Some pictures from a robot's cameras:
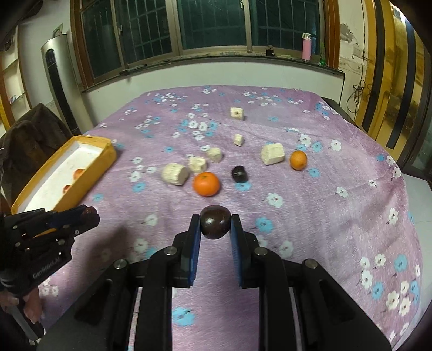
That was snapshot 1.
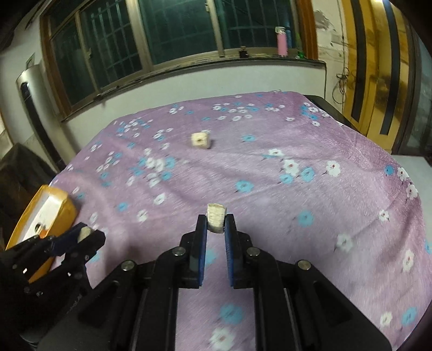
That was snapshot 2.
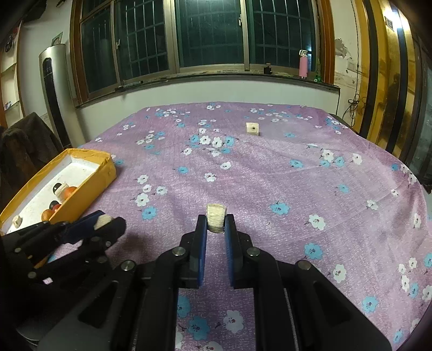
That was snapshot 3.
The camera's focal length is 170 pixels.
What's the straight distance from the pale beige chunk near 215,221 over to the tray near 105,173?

21.8 cm.

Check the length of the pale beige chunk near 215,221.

2.1 cm.

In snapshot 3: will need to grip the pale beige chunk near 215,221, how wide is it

1.2 cm.

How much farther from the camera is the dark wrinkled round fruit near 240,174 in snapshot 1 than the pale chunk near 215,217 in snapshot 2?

11.0 cm.

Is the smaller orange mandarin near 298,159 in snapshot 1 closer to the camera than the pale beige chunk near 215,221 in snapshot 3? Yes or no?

No.

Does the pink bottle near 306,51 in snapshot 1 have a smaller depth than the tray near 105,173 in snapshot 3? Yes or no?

No.

